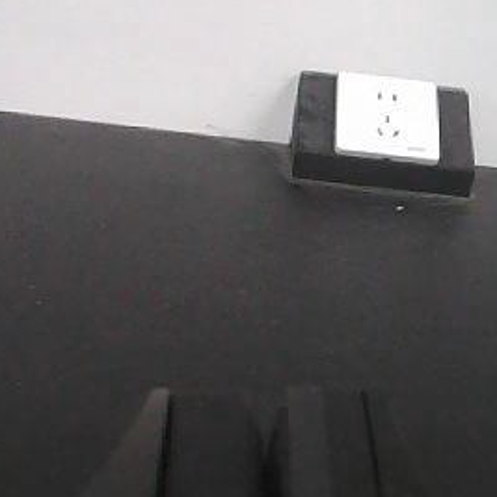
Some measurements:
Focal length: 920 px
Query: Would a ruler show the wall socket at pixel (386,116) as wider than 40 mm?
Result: yes
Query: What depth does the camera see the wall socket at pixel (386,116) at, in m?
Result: Roughly 0.754 m from the viewpoint.
